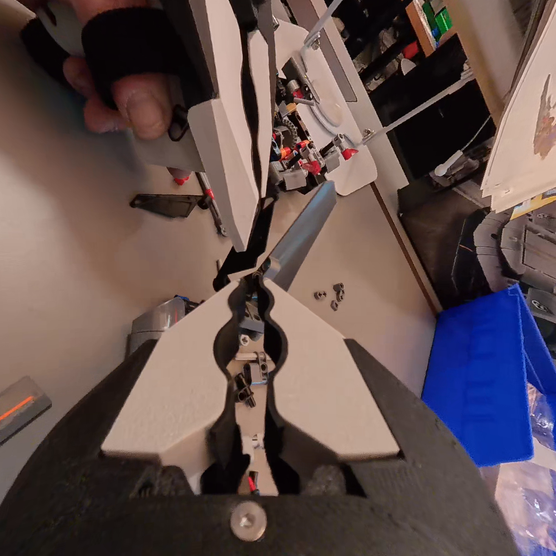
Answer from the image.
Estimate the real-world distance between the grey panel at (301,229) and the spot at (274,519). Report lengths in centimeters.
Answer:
Roughly 12.8 centimetres.
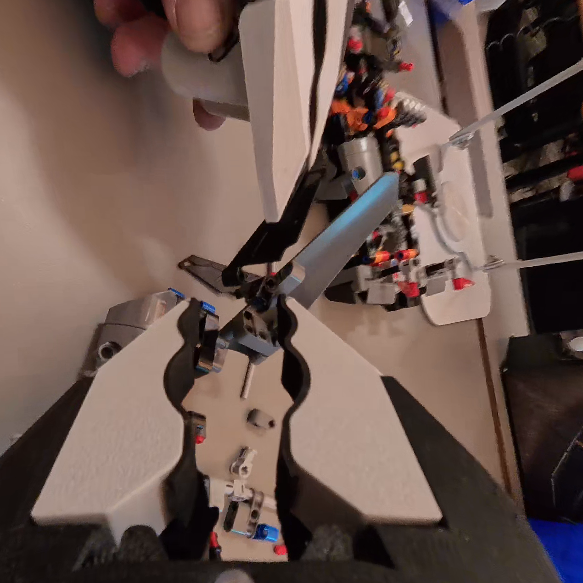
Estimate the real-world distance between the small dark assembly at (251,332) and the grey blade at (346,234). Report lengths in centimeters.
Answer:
Roughly 5.5 centimetres.
